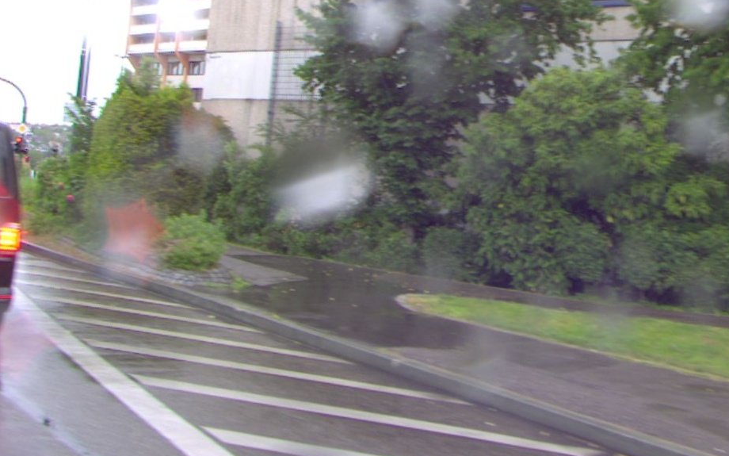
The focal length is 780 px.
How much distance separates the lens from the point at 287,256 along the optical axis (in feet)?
68.6

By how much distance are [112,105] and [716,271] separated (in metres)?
11.9

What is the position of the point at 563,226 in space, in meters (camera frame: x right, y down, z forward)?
(4.10, -0.04, 15.70)

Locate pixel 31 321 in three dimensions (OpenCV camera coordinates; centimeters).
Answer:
(-344, 95, 908)

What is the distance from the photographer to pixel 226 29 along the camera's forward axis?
97.8 ft

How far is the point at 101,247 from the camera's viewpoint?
52.9 ft

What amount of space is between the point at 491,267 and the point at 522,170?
2.22 meters

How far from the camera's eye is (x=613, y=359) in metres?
9.13

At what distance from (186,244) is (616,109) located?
7.77 m

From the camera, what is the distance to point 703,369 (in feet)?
28.6

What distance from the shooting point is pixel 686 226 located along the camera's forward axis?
46.6 ft

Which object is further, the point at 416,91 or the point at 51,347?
the point at 51,347

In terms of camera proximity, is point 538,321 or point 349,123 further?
point 349,123

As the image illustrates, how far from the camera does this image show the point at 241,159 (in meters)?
24.1

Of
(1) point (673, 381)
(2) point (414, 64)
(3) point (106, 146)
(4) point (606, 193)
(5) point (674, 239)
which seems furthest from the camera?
(2) point (414, 64)

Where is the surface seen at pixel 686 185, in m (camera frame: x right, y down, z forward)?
(6.17, -0.79, 14.24)

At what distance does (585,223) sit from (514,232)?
2.95m

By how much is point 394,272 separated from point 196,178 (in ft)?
15.7

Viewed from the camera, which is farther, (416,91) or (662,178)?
(416,91)

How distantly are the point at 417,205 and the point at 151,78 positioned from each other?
21.4ft

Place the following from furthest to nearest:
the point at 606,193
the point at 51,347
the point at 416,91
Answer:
1. the point at 51,347
2. the point at 416,91
3. the point at 606,193

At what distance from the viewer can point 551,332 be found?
10778mm

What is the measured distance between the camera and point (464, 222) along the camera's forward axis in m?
19.1
